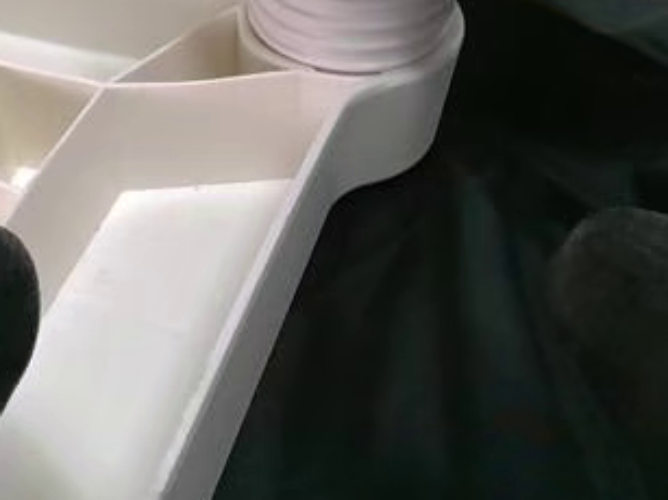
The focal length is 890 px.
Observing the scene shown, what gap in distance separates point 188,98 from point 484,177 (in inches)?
3.07

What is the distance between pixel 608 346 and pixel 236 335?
7.9cm

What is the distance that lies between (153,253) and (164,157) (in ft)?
0.083

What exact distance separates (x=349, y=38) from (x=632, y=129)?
9.5 centimetres

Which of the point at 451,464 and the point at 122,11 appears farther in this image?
the point at 122,11

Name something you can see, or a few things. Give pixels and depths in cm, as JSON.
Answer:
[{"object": "black cloth", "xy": [436, 383], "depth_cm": 19.6}]

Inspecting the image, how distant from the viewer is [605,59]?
272 mm

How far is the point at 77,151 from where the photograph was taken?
0.190m

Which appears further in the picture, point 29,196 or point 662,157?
point 662,157

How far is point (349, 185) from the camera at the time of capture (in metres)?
0.224

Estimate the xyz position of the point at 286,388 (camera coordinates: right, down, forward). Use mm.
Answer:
(-11, 29, 192)

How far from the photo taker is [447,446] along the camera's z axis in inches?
7.30

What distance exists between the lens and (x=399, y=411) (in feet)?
0.627

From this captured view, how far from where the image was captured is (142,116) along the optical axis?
198mm

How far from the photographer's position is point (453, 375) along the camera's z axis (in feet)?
0.649

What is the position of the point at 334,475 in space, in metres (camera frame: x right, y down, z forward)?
(0.000, 0.044, 0.179)

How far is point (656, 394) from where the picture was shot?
8.7 cm
